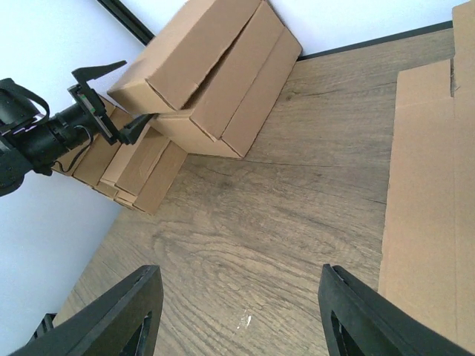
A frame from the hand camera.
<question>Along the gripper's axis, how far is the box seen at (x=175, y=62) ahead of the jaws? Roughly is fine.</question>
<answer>roughly 38 cm</answer>
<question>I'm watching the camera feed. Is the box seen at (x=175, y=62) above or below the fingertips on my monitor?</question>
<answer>above</answer>
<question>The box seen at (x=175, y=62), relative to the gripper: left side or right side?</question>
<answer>left</answer>
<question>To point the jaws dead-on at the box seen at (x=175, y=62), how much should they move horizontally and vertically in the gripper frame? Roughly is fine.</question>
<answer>9 cm left and 5 cm up</answer>
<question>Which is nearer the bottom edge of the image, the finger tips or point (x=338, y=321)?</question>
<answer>point (x=338, y=321)</answer>
